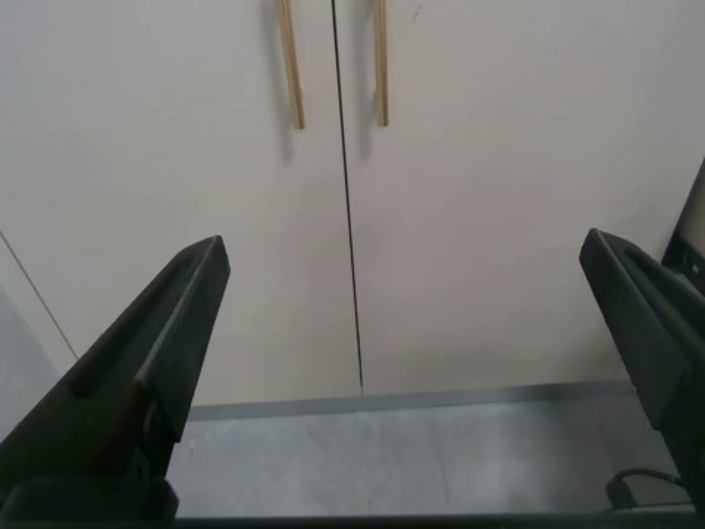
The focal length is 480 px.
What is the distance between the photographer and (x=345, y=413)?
80.8cm

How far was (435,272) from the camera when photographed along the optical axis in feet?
1.959

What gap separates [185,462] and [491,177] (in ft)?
2.084

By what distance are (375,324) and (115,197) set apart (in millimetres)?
346

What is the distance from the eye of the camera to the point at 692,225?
567mm

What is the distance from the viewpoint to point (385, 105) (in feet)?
1.470

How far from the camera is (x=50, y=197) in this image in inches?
20.02

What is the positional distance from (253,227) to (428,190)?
7.84 inches

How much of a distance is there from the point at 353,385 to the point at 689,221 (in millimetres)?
503

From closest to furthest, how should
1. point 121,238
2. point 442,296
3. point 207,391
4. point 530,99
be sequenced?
1. point 530,99
2. point 121,238
3. point 442,296
4. point 207,391

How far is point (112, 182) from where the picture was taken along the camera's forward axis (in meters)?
0.502

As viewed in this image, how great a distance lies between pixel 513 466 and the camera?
2.390 ft

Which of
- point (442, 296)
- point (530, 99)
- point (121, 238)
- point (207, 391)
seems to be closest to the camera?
point (530, 99)

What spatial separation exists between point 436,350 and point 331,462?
251mm

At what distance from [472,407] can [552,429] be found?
134 mm

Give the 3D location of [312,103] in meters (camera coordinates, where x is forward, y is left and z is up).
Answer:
(0.463, 0.039, 0.155)

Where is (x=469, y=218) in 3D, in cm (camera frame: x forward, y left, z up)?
(55.1, -13.5, 5.4)

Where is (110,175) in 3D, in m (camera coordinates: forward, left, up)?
(0.497, 0.247, 0.091)

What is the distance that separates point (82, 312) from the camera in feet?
1.982

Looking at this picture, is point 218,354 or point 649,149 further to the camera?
point 218,354

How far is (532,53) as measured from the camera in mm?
442

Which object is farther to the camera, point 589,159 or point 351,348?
point 351,348
